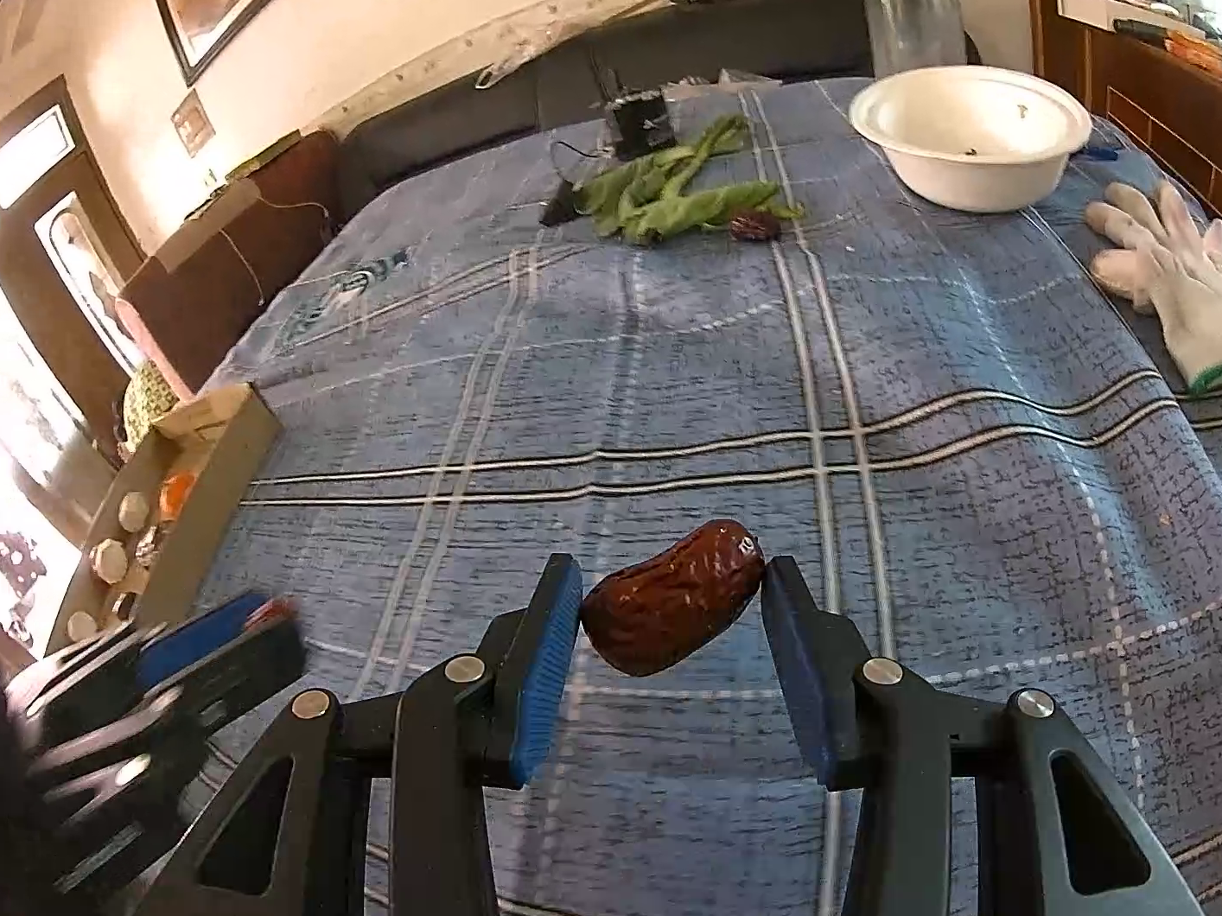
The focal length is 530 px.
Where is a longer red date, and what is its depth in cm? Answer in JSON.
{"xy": [673, 597], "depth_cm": 10.7}
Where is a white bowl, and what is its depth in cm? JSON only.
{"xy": [970, 133], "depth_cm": 27.3}
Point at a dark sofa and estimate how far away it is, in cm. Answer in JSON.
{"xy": [503, 94], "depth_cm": 114.4}
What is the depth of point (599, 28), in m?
1.06
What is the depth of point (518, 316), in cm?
27.8
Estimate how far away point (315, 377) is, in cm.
31.7
